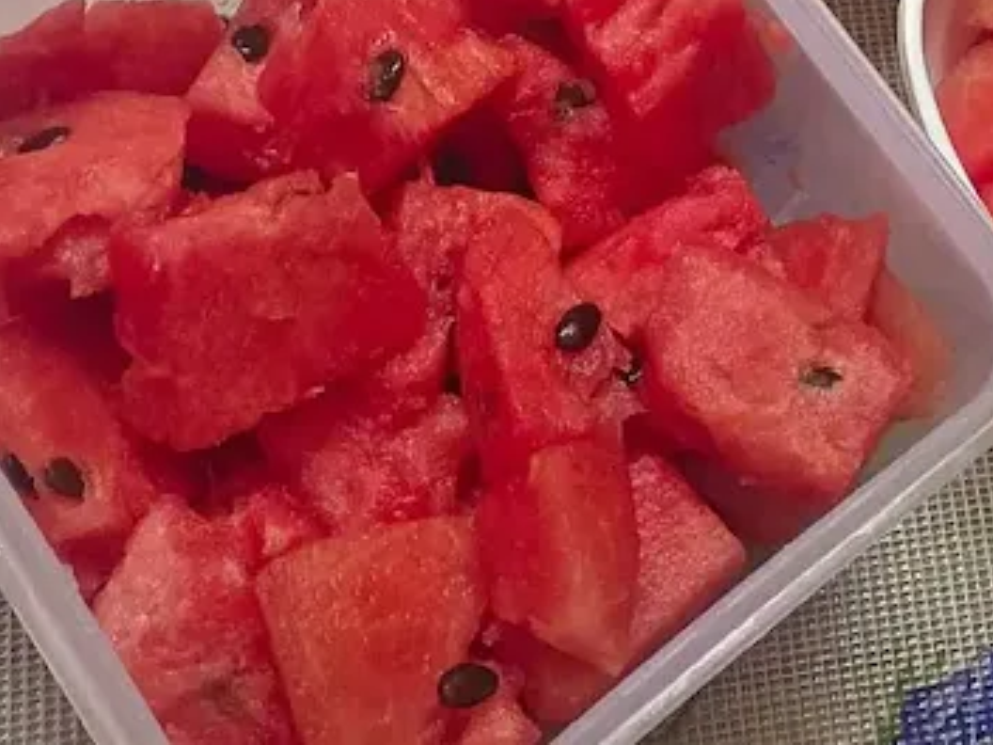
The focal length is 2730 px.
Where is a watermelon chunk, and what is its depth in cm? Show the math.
Location: (255, 306)
Edges: (125, 373), (385, 244)
Span in pixels = √((385 - 125)² + (373 - 244)²) = 290 px
Real span ≈ 5.3 cm
Depth = focal length × real span / span in pixels = 2730 × 5.3 / 290 = 49.9 cm
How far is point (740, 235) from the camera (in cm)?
54.7
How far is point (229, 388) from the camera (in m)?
0.50
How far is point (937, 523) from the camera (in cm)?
58.8
